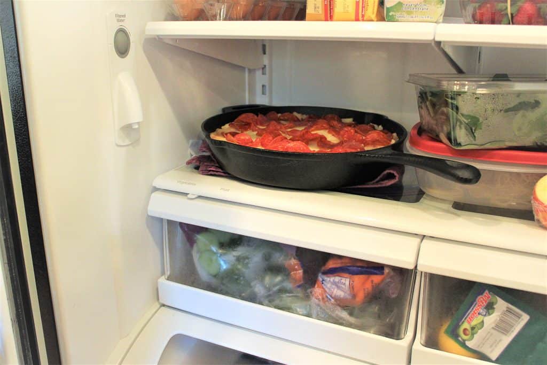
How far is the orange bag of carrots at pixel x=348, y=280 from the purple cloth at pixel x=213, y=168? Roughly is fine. 289 mm
